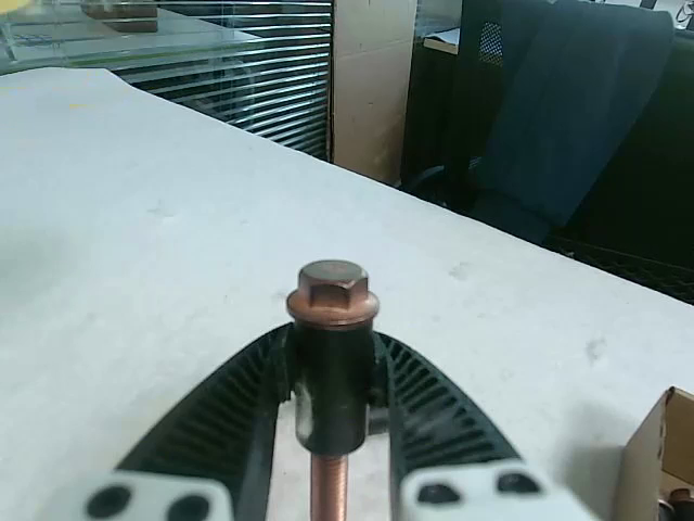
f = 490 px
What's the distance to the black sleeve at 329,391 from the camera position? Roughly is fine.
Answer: 0.11 metres
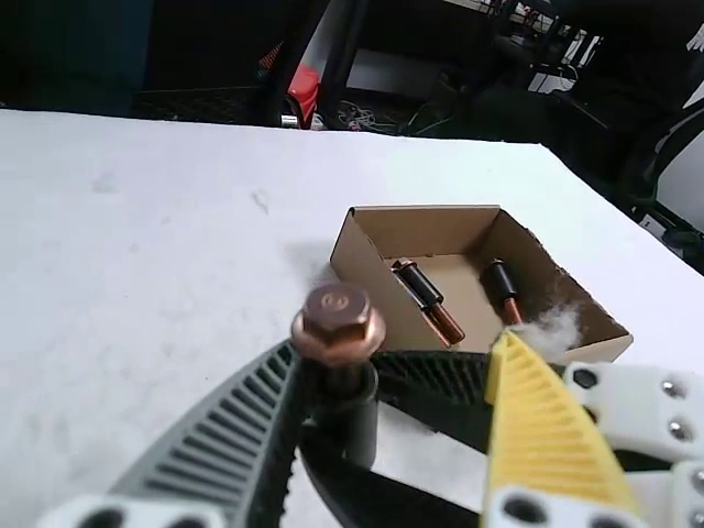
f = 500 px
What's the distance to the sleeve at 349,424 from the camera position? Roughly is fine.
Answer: 0.12 metres
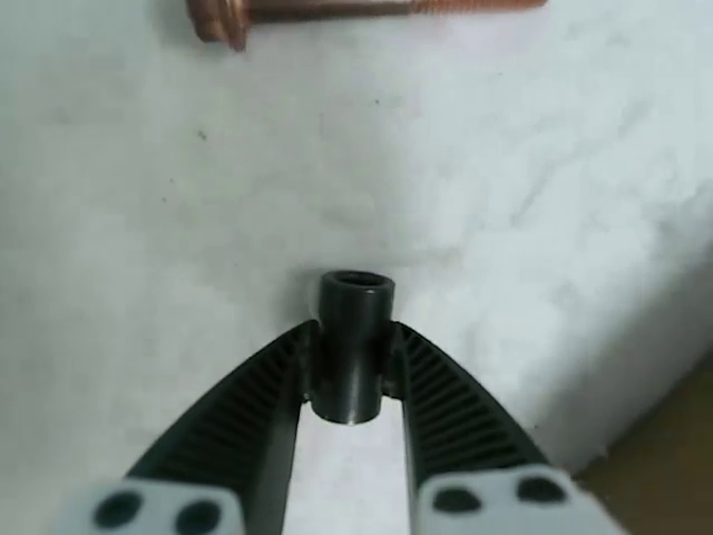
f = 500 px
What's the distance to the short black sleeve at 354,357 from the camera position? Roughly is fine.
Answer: 0.12 metres
